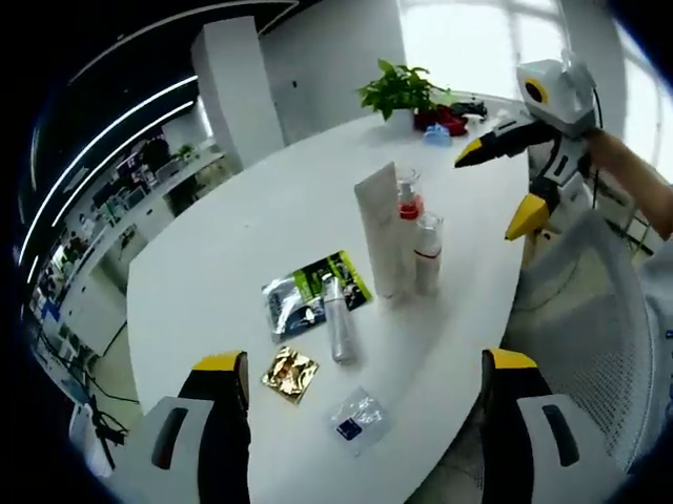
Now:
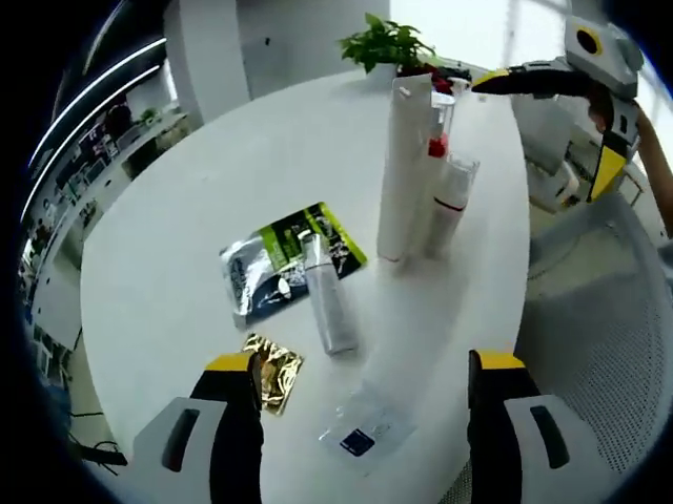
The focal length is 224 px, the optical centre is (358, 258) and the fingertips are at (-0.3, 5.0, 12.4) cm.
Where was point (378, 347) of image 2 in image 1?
[373, 359]
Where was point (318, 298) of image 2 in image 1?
[331, 323]
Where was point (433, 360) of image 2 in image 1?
[415, 371]
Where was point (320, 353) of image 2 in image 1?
[330, 361]
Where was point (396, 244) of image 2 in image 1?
[388, 285]
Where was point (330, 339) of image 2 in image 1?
[337, 351]
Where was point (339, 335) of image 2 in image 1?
[343, 349]
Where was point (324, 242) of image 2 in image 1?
[341, 283]
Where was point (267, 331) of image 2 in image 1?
[295, 345]
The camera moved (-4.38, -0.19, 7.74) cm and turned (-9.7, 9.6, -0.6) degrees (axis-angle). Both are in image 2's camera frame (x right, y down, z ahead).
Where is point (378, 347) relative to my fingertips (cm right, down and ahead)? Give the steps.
Same point in image 1: (373, 359)
Lens distortion: small
Without the rotation = (373, 359) rotated by (9.7, -9.6, 0.6) degrees = (335, 316)
Parallax in x = 335 - 378 = -43 px
Pixels from centre = 335 - 358 = -23 px
Depth = (focal length × move right - pixels from centre × move ahead) / parallax = (224 × (-4.38) - (-23) × 7.74) / (-43) = (-981.12 - (-178.02)) / (-43) = -803.1 / (-43) = 18.7 cm
Right of the camera ≈ 1.8 cm
Down from the camera ≈ 7.8 cm
Offset = (right, down, depth) - fingertips = (1.8, 7.8, 18.7) - (-0.3, 5.0, 12.4) = (2.1, 2.8, 6.3) cm
Would closing now pinch that exact spot? no
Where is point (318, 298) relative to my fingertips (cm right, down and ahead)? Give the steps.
Same point in image 1: (331, 323)
Lens distortion: small
Without the rotation = (331, 323) rotated by (9.7, -9.6, 0.6) degrees = (293, 284)
Parallax in x = 293 - 318 = -25 px
Pixels from centre = 293 - 358 = -65 px
Depth = (focal length × move right - pixels from centre × move ahead) / parallax = (224 × (-4.38) - (-65) × 7.74) / (-25) = (-981.12 - (-503.1)) / (-25) = -478.02 / (-25) = 19.1 cm
Right of the camera = (x - centre x) × depth / focal length = (318 - 358) × 19.1 / 224 = -3.4 cm
Down from the camera = (y - centre y) × depth / focal length = (298 - 258) × 19.1 / 224 = 3.4 cm
Offset = (right, down, depth) - fingertips = (-3.4, 3.4, 19.1) - (-0.3, 5.0, 12.4) = (-3.1, -1.6, 6.7) cm
Would closing now pinch that exact spot? no
